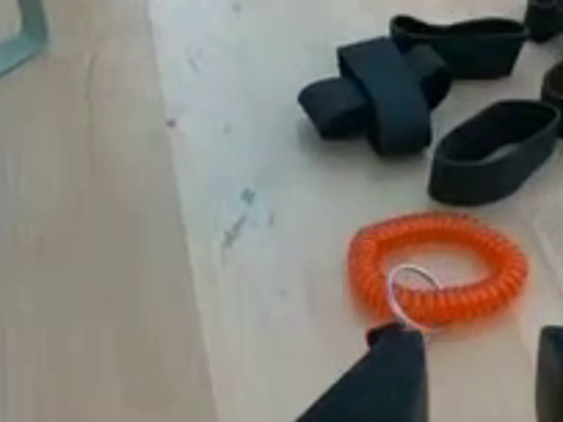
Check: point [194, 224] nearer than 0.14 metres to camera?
nope

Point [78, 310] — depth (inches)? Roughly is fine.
around 11 inches

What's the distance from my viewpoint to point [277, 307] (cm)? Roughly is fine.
around 27 centimetres

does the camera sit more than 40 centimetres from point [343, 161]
nope

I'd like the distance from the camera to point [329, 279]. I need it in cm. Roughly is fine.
around 28 centimetres

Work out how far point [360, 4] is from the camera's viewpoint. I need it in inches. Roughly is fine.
around 16 inches

